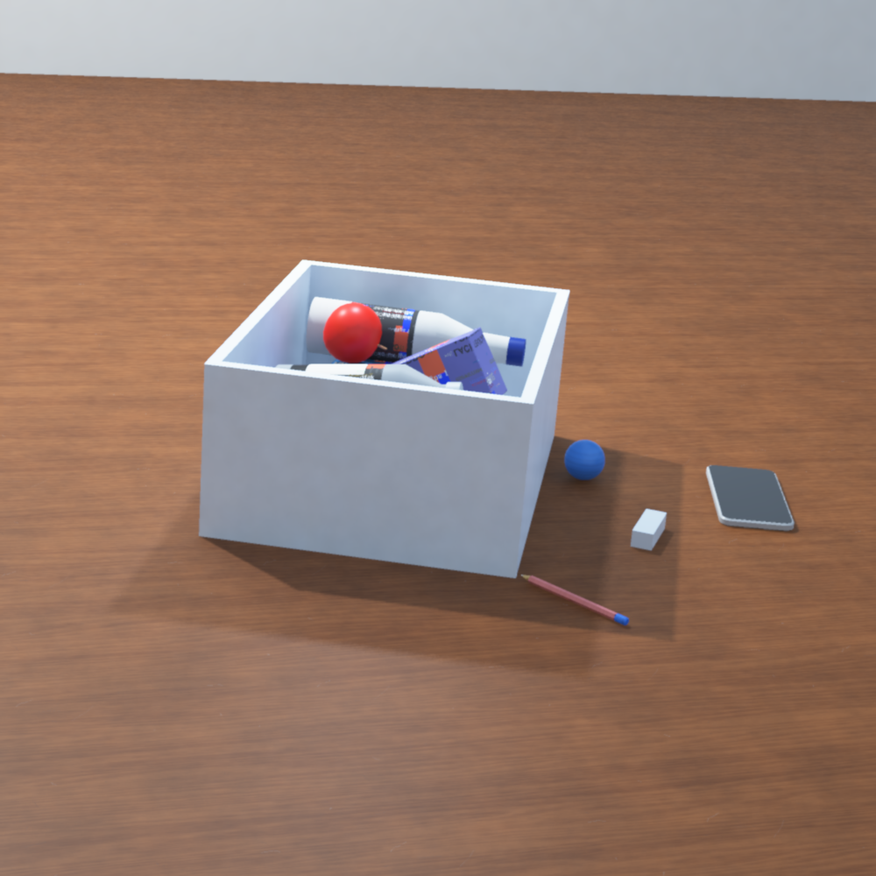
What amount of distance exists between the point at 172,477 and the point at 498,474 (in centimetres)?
37.9

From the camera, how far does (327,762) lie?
127.4cm

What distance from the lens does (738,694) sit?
1.42m

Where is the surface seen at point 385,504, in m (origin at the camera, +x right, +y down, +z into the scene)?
(-0.049, 0.061, 1.599)

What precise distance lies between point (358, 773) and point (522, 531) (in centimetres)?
41.0

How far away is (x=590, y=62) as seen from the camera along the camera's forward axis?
4389 mm

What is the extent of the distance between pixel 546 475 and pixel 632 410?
263 millimetres

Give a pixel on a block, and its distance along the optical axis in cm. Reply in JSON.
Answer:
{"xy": [648, 529], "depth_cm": 169.3}

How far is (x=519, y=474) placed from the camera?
1569 millimetres

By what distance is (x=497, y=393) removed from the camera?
1.74m

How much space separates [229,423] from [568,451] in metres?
0.41

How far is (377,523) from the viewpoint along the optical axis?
1.61m

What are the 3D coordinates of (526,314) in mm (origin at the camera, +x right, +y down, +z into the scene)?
(97, -135, 1922)

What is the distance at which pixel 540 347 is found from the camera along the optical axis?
170.8 centimetres

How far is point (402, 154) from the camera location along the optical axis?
345.8 cm

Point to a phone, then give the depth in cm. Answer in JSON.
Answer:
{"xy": [749, 498], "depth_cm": 181.5}

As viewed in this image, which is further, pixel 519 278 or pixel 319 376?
pixel 519 278

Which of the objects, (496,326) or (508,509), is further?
(496,326)

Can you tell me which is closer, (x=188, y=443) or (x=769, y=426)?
(x=188, y=443)
